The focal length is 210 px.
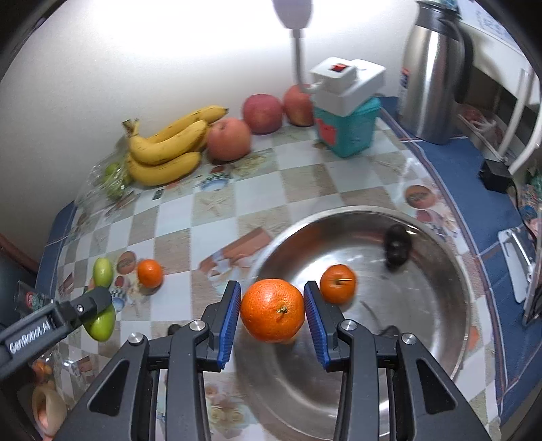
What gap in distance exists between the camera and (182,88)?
31.5 centimetres

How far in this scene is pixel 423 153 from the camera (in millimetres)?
256

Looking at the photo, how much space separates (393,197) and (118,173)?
0.472m

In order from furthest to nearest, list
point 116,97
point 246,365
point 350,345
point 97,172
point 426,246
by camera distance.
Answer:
point 97,172 → point 116,97 → point 426,246 → point 246,365 → point 350,345

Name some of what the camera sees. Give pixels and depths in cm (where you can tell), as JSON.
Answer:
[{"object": "steel flask", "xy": [432, 71]}, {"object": "steel bowl", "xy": [440, 306], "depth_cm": 15.3}, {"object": "teal box", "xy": [346, 128], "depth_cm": 23.2}, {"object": "orange mandarin", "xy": [271, 308], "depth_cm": 10.4}]

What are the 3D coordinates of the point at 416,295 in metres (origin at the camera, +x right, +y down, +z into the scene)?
(0.154, 0.066, 0.173)

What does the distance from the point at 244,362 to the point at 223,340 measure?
0.356 ft

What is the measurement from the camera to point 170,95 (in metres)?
0.321

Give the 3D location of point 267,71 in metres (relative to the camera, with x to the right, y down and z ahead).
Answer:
(-0.005, -0.312, 0.311)

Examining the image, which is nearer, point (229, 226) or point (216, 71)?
point (229, 226)

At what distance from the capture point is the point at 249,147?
1.040 ft

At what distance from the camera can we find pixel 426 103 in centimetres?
22.4

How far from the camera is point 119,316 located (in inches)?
9.09

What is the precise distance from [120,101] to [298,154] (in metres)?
0.408

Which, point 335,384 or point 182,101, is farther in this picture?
point 182,101

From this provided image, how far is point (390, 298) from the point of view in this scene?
180 mm

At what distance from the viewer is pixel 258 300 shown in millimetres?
107

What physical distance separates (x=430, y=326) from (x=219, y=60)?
513mm
